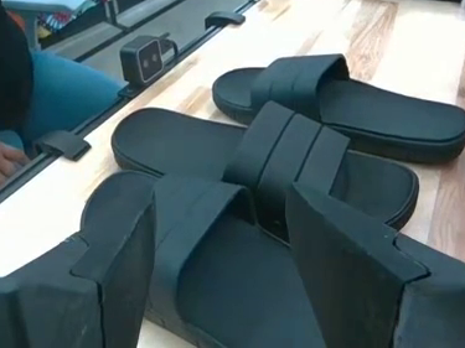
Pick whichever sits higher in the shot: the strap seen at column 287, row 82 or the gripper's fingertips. the strap seen at column 287, row 82
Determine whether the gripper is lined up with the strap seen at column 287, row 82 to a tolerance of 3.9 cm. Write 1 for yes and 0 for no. 0
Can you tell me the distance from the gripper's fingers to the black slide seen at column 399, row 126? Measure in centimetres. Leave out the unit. 30.7
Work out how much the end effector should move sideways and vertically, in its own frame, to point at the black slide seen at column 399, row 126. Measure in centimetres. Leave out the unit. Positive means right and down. (17.9, 6.9)
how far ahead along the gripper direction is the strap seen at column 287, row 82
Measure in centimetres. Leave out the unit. 27.5
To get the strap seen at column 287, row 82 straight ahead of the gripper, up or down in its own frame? down
